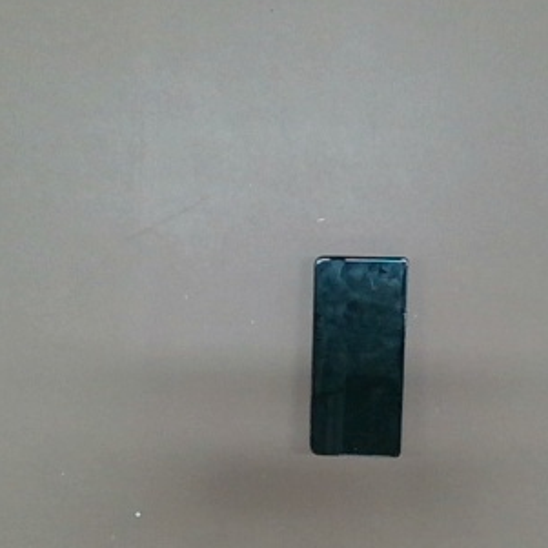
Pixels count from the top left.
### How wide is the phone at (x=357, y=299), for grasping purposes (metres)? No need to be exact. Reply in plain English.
Maybe 0.07 m.

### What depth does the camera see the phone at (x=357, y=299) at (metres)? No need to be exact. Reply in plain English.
Looks like 0.54 m.

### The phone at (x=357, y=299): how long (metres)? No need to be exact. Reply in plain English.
About 0.15 m, I think.

